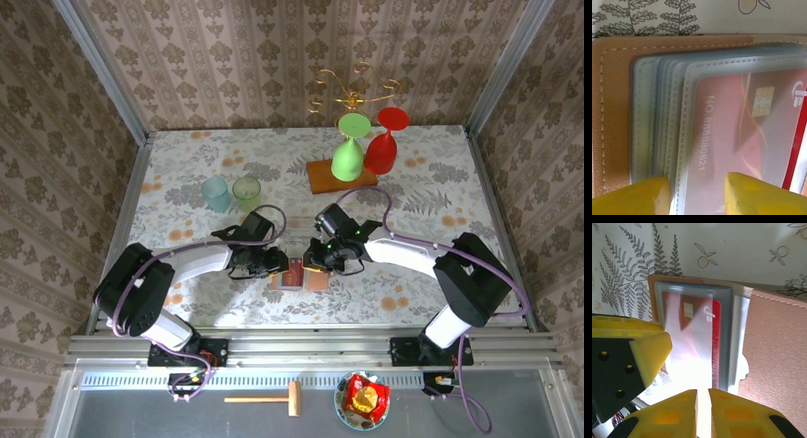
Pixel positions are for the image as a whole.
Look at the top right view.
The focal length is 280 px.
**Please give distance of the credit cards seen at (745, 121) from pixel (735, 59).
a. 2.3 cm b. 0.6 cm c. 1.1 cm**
a. 2.3 cm

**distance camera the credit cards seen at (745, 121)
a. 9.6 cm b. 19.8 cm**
a. 9.6 cm

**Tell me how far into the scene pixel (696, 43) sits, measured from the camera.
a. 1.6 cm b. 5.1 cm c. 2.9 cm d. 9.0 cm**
d. 9.0 cm

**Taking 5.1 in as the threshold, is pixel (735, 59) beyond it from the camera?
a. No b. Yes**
a. No

